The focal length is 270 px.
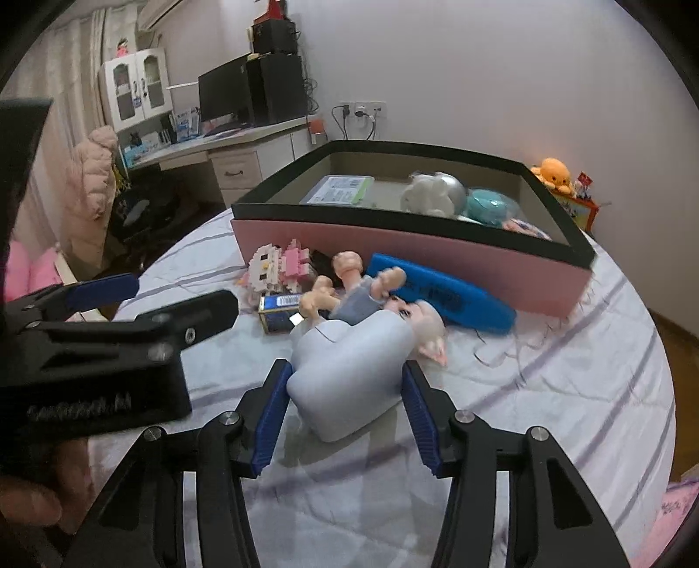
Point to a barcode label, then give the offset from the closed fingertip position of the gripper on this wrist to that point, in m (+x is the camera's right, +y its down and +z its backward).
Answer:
(441,294), offset (0.058, -0.040, -0.028)

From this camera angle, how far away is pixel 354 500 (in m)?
0.095

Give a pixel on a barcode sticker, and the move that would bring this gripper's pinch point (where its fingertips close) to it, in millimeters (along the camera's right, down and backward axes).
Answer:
(290, 300), offset (-34, -36, -34)

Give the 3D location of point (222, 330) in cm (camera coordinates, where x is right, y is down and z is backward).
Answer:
(-5.2, 1.3, -10.5)

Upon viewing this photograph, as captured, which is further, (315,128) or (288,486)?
(315,128)

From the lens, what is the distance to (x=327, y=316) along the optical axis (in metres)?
0.138

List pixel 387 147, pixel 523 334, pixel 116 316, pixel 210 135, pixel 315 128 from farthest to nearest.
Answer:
pixel 210 135 > pixel 315 128 > pixel 387 147 > pixel 116 316 > pixel 523 334

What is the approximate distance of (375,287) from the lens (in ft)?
0.444

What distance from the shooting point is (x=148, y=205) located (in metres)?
1.368

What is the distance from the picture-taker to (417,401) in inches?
3.44

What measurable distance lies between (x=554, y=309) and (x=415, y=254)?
4.57 inches

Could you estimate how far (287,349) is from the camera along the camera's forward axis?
0.521 feet

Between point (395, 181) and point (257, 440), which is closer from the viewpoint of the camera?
point (257, 440)

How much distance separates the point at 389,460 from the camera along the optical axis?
10.8cm

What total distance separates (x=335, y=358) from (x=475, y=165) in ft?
1.099

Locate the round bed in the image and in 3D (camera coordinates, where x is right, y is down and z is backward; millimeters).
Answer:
[546, 393], at (118, 54, -118)

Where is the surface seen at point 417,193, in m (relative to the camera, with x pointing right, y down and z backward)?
(0.065, -0.094, -0.219)

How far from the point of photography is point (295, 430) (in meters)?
0.122

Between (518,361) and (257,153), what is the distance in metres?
1.130

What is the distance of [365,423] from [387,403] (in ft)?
0.044
